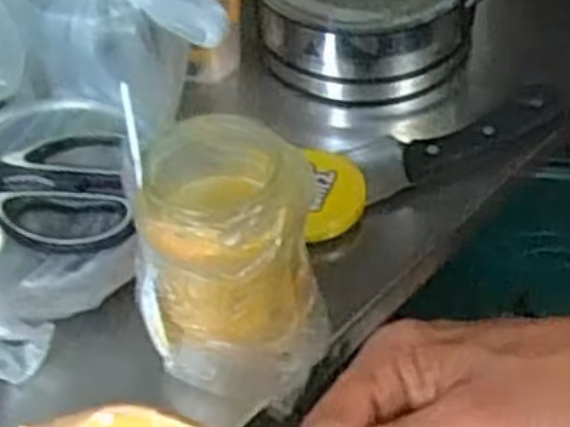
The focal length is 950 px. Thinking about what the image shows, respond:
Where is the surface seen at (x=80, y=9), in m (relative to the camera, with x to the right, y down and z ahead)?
(-0.116, -0.116, 0.544)

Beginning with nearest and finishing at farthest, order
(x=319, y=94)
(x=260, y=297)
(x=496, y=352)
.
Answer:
(x=496, y=352)
(x=260, y=297)
(x=319, y=94)

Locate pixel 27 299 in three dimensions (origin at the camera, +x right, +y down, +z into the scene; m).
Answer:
(-0.137, 0.046, 0.510)

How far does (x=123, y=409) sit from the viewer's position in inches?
12.75

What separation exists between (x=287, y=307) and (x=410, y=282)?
119mm

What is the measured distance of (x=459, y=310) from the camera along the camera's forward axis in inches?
24.02

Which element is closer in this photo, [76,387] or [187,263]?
[187,263]

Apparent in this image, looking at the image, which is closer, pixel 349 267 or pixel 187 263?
pixel 187 263

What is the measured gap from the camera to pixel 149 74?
560 mm

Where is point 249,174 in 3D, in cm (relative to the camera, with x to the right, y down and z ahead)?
(-1.9, -2.0, 49.8)

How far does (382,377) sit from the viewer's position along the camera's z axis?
327 mm

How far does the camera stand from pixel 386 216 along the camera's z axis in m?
0.58

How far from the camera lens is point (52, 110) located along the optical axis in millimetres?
585

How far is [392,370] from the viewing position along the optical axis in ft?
1.07

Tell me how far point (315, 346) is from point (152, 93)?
17.9 cm

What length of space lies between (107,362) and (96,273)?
72mm

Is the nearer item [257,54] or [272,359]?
[272,359]

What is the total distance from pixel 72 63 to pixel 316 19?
169 millimetres

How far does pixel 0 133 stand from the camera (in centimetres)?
56.1

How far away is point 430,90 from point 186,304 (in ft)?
0.90

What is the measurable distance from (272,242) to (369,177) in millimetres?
173

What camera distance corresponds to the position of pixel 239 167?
19.58 inches

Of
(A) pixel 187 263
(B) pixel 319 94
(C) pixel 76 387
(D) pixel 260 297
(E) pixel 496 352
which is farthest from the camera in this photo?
(B) pixel 319 94
